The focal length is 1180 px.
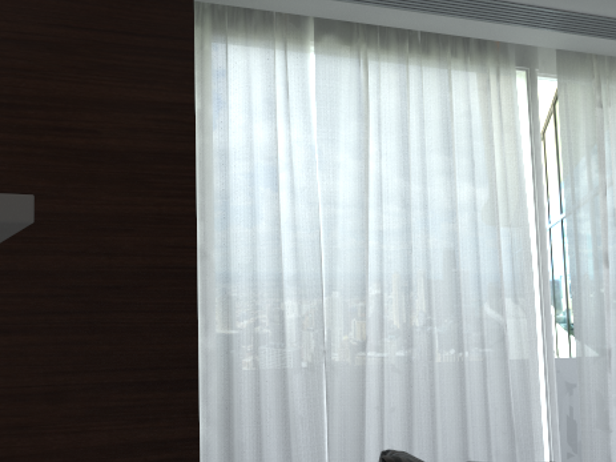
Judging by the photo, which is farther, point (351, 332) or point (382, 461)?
point (351, 332)

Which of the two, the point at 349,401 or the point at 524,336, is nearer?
the point at 349,401

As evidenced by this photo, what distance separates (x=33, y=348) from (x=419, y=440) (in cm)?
268

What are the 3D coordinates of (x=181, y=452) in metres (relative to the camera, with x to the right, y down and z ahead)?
(-0.30, 0.53, 2.92)

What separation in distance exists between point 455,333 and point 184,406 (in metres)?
2.50

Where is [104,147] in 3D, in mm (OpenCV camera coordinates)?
(-493, -206, 2940)

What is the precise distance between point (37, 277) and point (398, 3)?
99.4 inches

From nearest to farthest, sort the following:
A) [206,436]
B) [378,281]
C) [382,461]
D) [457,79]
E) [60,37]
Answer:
[60,37], [382,461], [206,436], [378,281], [457,79]

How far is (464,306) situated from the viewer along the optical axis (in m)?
5.37

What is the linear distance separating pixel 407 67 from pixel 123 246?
8.79ft

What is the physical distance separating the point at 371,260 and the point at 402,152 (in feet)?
1.66

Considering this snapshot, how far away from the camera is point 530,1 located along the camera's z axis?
4.90 m

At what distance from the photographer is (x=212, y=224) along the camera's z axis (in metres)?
4.87

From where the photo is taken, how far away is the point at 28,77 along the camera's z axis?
2884mm

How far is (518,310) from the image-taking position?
5427 millimetres

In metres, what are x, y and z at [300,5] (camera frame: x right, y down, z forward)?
(-0.03, -0.94, 4.92)

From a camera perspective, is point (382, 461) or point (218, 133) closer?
point (382, 461)

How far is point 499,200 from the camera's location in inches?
216

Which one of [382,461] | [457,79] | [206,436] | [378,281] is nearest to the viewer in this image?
[382,461]

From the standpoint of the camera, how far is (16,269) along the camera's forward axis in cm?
282

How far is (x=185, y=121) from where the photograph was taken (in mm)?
3038

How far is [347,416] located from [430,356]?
470 millimetres

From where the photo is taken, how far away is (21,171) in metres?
2.85
